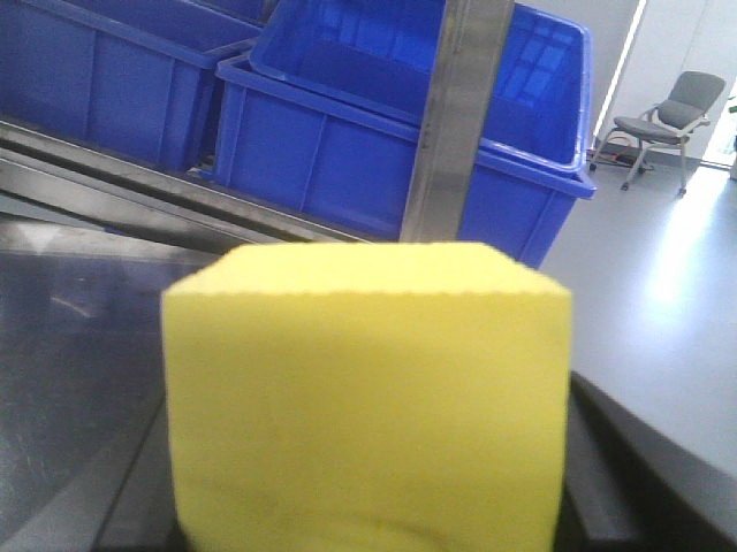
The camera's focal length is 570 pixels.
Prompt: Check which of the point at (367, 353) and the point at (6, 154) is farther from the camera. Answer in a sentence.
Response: The point at (6, 154) is the farther one.

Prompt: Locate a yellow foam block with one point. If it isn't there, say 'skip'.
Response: (369, 403)

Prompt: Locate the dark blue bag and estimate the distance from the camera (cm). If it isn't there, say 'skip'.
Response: skip

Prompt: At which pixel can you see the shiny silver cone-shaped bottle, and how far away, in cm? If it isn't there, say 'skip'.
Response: skip

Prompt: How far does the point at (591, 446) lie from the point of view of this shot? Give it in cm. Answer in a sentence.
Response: The depth is 9.3 cm.

